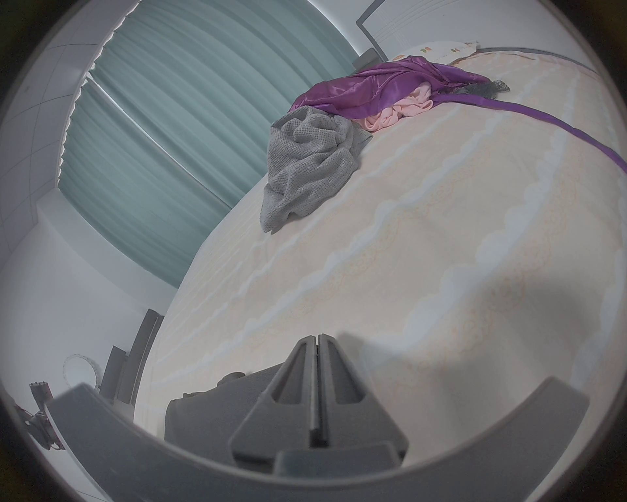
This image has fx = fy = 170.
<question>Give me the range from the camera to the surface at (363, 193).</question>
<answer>Approximately 16.8 cm</answer>
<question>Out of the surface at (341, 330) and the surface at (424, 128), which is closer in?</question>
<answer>The surface at (341, 330)</answer>
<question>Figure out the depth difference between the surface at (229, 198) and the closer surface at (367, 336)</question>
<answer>Approximately 134.7 cm</answer>
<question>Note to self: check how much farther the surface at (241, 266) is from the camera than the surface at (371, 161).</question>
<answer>Approximately 7.8 cm</answer>
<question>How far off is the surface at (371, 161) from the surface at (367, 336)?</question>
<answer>Approximately 20.8 cm</answer>
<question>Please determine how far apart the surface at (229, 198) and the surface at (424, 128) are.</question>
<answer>Approximately 159.9 cm</answer>
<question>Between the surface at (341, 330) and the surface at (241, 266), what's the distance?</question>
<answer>Approximately 23.1 cm</answer>
